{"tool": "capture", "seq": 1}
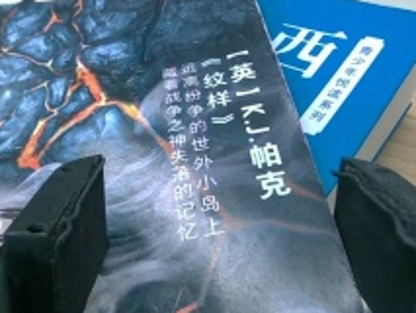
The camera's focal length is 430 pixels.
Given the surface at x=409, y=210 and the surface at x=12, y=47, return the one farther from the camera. The surface at x=12, y=47 is further.
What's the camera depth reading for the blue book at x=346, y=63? It's about 14.0 cm away.
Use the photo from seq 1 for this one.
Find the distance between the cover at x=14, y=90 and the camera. Roughly 14.3 cm.
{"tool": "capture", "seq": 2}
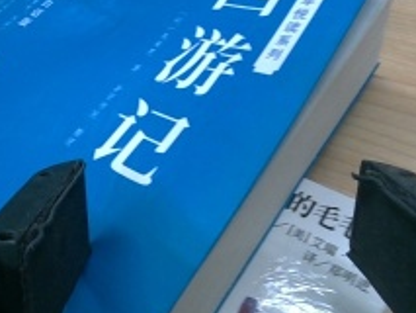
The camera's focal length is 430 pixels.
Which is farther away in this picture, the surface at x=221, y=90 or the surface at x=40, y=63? The surface at x=40, y=63.
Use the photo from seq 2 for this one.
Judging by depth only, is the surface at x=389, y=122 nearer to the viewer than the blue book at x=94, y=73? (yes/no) no
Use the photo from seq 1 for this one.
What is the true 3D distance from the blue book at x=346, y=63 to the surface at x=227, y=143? Straight line: 6.2 cm.
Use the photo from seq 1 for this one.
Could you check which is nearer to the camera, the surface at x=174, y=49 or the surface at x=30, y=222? The surface at x=30, y=222 is closest.
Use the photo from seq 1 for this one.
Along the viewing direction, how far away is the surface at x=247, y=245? The surface at x=247, y=245 sits about 8.5 cm away.
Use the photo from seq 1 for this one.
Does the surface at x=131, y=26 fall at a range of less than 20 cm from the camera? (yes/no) yes
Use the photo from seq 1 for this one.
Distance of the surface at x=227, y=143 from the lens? Maybe 10.1 cm.
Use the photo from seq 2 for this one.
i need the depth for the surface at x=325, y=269 It's roughly 12.5 cm from the lens.
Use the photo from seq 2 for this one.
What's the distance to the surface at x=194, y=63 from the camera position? 13.2 cm, roughly.
